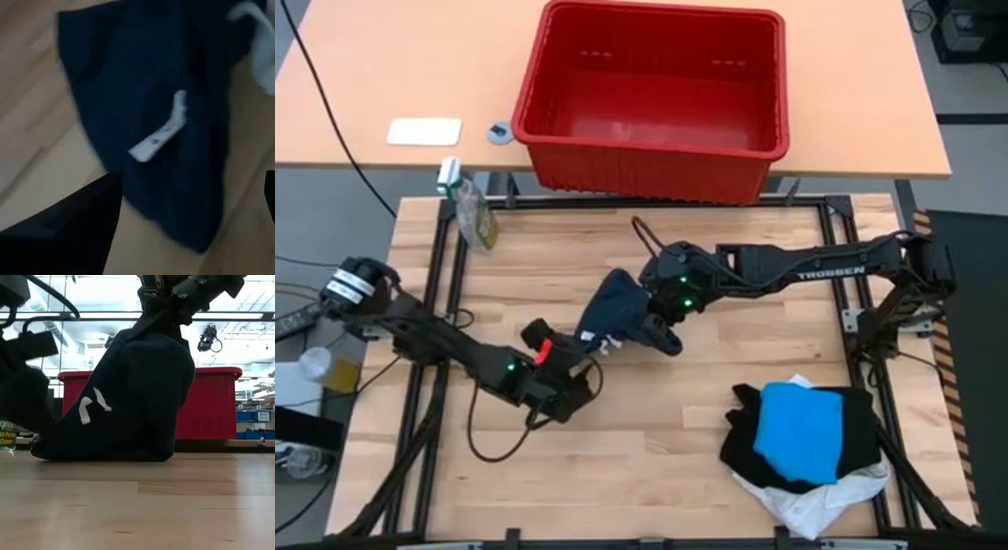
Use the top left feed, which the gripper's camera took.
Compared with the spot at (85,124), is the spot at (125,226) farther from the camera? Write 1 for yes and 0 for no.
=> 0
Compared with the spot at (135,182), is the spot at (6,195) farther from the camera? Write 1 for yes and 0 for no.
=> 1
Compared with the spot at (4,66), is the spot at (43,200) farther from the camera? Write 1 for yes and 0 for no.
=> 0
